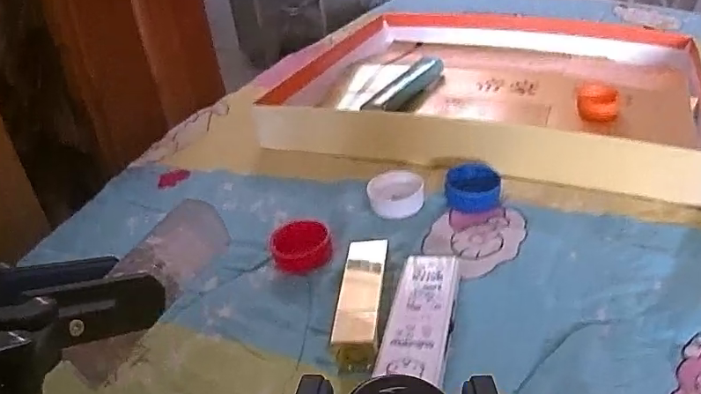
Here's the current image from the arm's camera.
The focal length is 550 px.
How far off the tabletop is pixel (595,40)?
Its height is 2.0 cm.
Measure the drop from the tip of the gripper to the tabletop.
The tips are 5.6 cm up.
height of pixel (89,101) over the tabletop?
It's 5.8 cm up.
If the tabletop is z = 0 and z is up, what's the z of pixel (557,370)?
Its height is 0.0 cm.
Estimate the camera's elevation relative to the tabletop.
It's 16.5 cm up.
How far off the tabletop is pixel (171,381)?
Its height is 0.0 cm.
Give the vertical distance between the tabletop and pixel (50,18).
Its height is 12.8 cm.
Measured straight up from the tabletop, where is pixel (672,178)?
Its height is 1.6 cm.
